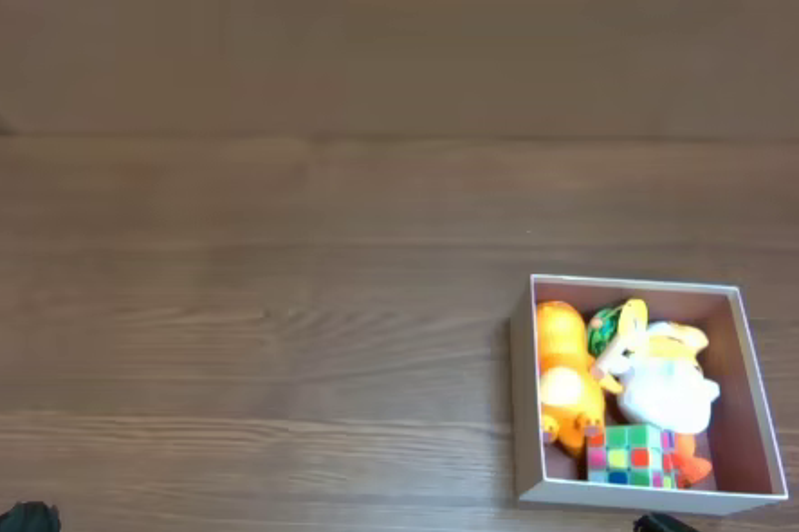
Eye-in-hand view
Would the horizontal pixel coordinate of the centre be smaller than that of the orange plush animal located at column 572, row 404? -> Yes.
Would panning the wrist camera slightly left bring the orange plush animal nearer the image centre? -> No.
